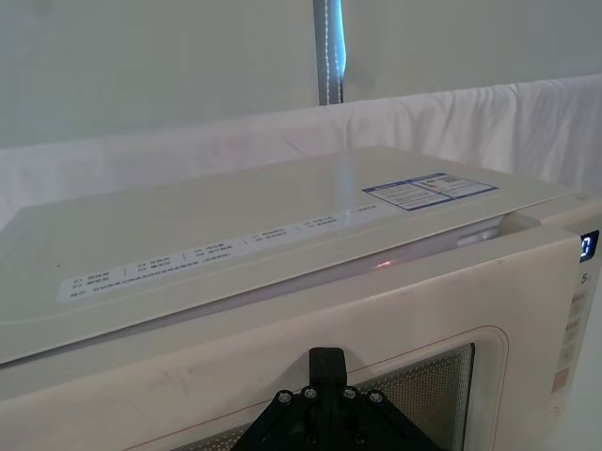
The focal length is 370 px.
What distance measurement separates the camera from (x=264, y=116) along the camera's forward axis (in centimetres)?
53.1

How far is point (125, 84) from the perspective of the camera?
2.169ft

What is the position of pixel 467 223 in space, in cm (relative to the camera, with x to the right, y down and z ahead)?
(10.9, -0.2, 24.6)

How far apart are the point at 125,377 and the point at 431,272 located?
0.15 m

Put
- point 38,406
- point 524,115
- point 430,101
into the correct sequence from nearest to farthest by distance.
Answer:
point 38,406
point 430,101
point 524,115

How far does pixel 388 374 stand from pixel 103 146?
16.86 inches

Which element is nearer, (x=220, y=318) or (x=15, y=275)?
(x=220, y=318)

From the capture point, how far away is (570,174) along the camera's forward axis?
80.2cm

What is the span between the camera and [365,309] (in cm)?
18.0

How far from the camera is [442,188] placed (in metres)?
0.32

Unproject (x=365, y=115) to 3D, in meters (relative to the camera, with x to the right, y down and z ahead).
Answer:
(0.095, -0.171, 0.571)

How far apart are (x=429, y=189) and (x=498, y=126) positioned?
18.35 inches

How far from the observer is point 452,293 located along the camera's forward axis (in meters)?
0.19

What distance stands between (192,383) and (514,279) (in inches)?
7.01

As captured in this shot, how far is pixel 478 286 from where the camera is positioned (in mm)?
198

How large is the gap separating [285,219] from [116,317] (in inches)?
5.33

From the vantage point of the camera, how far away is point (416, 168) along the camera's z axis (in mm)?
385

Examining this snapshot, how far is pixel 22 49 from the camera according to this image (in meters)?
0.59

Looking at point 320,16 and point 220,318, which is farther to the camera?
point 320,16

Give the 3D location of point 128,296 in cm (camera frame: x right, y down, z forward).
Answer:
(-9.0, 3.6, 19.2)

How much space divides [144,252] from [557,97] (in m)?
0.81

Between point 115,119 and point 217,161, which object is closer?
point 217,161

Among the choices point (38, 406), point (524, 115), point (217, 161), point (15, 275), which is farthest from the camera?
point (524, 115)
